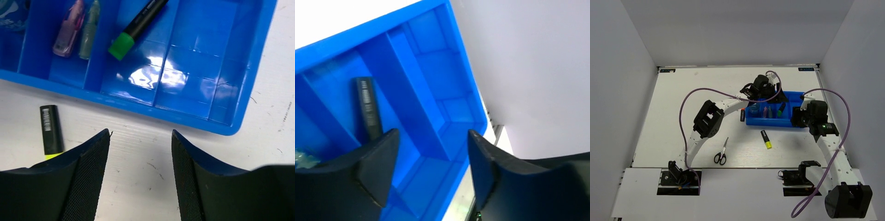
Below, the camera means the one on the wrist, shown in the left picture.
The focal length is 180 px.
Operator: The yellow highlighter at pixel (50, 129) is how far from the blue tray at pixel (138, 108)?
Robot: approximately 15.7 centimetres
Operator: What's the camera depth reading for the green-capped highlighter at pixel (136, 25)?
Robot: approximately 23.8 centimetres
Operator: Under 30 centimetres from the camera, the blue tray at pixel (138, 108)?
Robot: yes
Operator: please estimate depth for the point at (202, 70)
Robot: approximately 25.4 centimetres
Operator: For the log: distance between the point at (192, 8) and the green-capped highlighter at pixel (136, 25)?
Robot: approximately 8.5 centimetres
Operator: The point at (262, 30) and the yellow highlighter at pixel (50, 129): which of them is farther from the lens?
Robot: the yellow highlighter at pixel (50, 129)
Operator: Am I right that the point at (251, 119) is closer to the camera than the point at (28, 199), or not?
Robot: no
